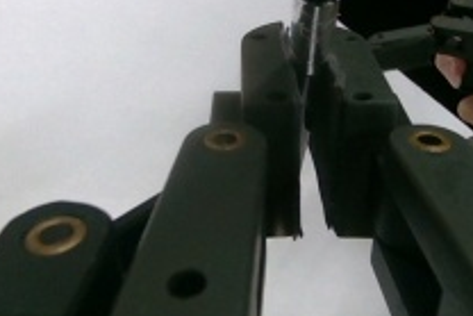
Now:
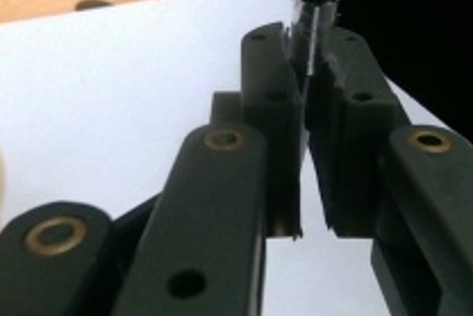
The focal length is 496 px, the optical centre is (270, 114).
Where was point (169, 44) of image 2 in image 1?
out of view
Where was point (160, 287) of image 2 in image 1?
on the gripper
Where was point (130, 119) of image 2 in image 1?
out of view
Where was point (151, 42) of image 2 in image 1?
out of view
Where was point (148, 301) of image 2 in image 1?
on the gripper
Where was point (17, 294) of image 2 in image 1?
on the gripper
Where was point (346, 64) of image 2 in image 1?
on the gripper
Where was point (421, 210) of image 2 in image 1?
on the gripper
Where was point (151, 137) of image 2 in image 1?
out of view
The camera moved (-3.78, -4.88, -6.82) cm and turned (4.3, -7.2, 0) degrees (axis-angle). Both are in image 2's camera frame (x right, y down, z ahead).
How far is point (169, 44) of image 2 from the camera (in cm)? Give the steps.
In image 1: out of view, so can't triangulate
Estimated depth ≈ 47.2 cm
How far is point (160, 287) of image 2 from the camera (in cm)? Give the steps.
In image 1: it moves with the camera, so can't triangulate
Estimated depth ≈ 5.2 cm
